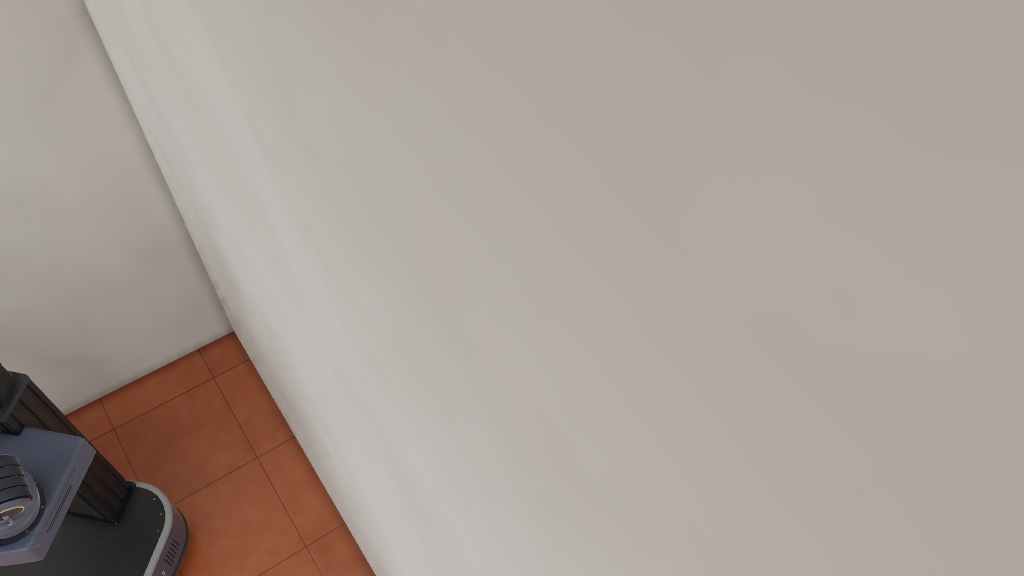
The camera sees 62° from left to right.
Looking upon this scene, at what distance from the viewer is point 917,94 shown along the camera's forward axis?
17.0 centimetres

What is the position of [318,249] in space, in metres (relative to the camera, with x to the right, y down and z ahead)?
(-0.190, -0.038, 0.830)

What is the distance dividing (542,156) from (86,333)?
2.725m

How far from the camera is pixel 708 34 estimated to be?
21.3 cm

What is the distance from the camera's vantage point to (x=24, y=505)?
5.552 ft

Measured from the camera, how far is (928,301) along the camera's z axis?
0.193 meters

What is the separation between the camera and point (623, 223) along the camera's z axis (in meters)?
0.295

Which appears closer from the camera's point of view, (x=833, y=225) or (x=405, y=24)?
(x=833, y=225)

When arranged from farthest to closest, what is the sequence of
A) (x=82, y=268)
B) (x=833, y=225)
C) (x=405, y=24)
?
(x=82, y=268)
(x=405, y=24)
(x=833, y=225)

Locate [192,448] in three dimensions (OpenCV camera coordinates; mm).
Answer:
(-1082, 543, 2862)

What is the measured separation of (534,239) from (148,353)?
286.8 centimetres

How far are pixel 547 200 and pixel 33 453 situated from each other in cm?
195.6

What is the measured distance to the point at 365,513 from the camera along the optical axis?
1862mm

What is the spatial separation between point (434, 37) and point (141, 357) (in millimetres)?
2871

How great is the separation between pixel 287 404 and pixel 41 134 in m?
0.946

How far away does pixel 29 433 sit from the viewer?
193.3 cm

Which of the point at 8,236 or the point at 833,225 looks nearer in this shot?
the point at 833,225

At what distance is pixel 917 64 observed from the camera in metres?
0.167

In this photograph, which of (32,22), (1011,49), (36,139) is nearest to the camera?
(1011,49)

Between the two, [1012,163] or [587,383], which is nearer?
[1012,163]

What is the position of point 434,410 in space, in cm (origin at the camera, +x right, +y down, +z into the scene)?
(-6.6, 10.4, 71.6)

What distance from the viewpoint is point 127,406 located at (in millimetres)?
2935

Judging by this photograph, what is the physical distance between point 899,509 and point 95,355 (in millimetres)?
2942
